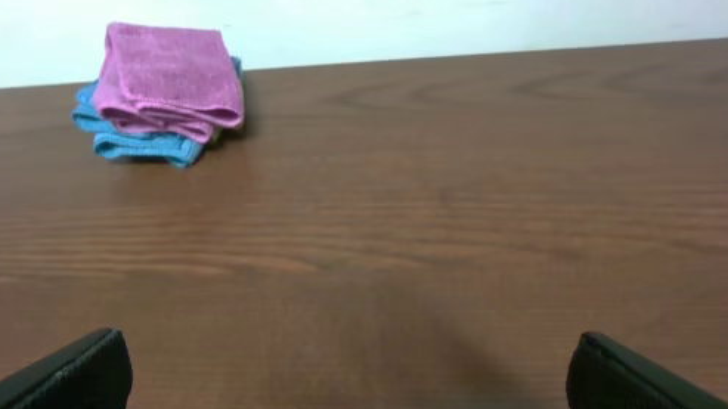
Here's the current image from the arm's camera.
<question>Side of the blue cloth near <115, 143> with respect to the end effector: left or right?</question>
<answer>Left.</answer>
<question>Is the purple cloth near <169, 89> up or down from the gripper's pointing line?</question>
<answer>Down.</answer>
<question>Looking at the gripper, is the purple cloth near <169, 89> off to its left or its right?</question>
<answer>Left.</answer>
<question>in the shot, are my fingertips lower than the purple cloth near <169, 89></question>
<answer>Yes.</answer>
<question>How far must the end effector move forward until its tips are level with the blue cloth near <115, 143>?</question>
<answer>335 mm.</answer>
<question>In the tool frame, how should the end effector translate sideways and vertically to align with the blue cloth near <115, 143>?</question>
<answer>Left: 207 mm and down: 83 mm.</answer>
